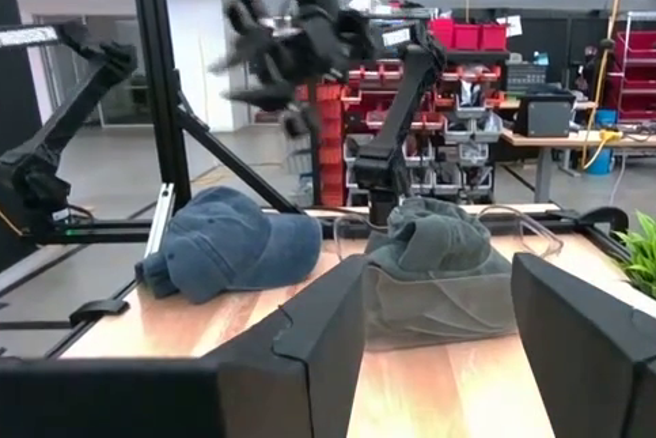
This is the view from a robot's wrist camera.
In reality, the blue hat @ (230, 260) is 19.4cm wide.
